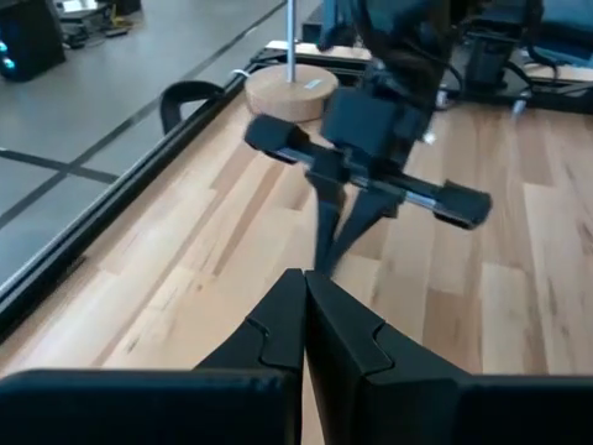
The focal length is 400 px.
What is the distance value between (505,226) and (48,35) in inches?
145.63

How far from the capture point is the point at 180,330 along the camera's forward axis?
319 mm

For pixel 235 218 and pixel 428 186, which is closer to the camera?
pixel 428 186

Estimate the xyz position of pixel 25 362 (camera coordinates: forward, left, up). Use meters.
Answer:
(0.292, 0.211, -0.109)

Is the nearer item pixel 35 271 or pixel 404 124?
pixel 404 124

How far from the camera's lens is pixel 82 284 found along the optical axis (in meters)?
0.352

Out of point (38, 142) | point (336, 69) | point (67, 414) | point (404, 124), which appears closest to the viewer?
point (67, 414)

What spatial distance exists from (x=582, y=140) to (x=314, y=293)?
607 millimetres

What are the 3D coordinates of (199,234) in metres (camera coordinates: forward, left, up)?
(0.405, 0.100, -0.012)

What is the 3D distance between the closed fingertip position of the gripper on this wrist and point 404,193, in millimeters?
203

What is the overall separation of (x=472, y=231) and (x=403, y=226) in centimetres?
6.8

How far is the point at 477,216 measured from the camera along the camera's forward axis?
270mm

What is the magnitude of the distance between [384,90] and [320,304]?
23.9cm

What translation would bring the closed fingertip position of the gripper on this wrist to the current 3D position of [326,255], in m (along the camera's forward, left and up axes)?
(0.202, -0.021, -0.005)

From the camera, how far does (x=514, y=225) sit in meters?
0.422

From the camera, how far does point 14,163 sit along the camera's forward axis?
81.70 inches

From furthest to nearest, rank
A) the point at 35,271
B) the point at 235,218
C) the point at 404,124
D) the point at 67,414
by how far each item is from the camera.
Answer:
the point at 235,218, the point at 35,271, the point at 404,124, the point at 67,414

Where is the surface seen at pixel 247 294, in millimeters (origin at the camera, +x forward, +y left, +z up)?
(348, 43, -63)

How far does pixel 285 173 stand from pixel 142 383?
1.517ft

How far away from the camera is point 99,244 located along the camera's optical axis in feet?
1.287

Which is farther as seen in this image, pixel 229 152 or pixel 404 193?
pixel 229 152

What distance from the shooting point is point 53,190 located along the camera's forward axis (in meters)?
1.893

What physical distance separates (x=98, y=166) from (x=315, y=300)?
2.258 m

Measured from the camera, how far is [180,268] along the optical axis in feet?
1.210

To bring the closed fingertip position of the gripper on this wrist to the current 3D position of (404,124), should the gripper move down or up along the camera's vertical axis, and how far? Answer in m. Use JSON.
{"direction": "up", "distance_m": 0.078}

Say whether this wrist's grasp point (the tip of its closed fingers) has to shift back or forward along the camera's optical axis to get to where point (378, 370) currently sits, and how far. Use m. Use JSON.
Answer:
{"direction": "back", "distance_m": 0.051}

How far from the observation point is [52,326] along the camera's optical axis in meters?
0.317
